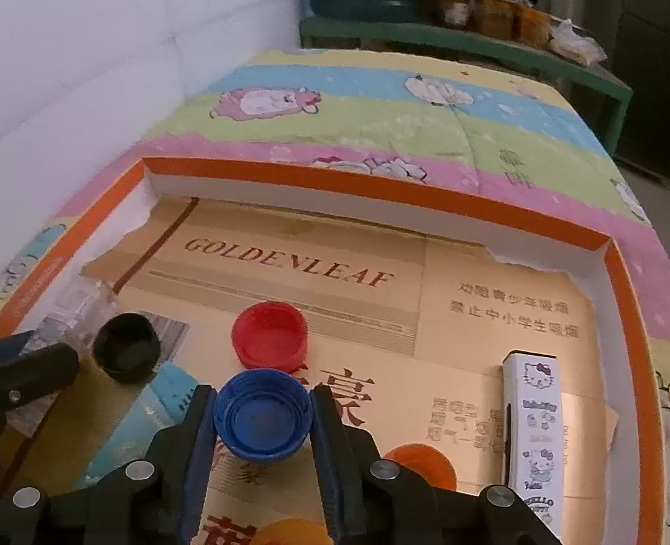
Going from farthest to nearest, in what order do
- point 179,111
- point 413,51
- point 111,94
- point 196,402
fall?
point 413,51 > point 179,111 > point 111,94 > point 196,402

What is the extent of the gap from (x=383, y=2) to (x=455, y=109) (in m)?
0.555

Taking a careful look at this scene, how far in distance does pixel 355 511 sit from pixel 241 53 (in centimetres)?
62.0

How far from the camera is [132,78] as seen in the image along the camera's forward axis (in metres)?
0.312

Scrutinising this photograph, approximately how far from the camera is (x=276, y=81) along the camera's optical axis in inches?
16.82

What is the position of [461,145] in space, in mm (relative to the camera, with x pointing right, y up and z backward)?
(112, 109, -308)

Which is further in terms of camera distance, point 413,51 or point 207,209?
point 413,51

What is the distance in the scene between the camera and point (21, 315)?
144 millimetres

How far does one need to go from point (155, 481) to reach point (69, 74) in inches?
12.98

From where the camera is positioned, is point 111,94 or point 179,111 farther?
point 179,111

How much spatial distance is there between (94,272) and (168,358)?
80 mm

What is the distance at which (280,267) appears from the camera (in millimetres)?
195

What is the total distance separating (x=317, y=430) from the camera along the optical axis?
9.4 centimetres

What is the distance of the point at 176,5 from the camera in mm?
345

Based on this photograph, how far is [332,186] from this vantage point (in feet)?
0.693

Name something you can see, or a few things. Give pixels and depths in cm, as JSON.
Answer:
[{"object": "round blue plastic bottle cap", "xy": [262, 420], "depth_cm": 10.7}]

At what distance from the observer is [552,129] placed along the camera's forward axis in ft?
1.206

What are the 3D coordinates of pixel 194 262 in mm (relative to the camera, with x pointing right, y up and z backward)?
(-75, 6, -195)
